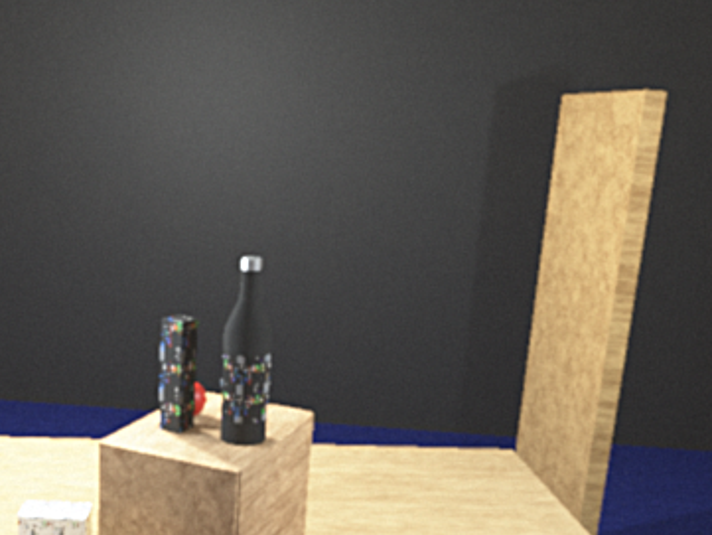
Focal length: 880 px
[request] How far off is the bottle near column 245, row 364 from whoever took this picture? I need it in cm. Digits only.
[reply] 138
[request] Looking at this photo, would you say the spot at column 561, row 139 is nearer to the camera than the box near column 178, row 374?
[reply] no
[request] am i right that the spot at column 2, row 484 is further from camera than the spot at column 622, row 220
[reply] no
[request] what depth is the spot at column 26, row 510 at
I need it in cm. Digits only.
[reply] 152
